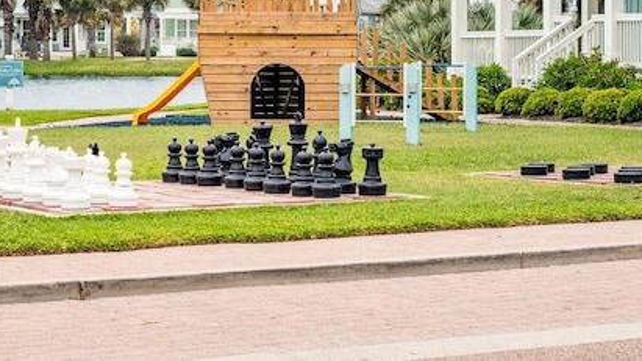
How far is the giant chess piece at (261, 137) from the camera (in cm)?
1665.6
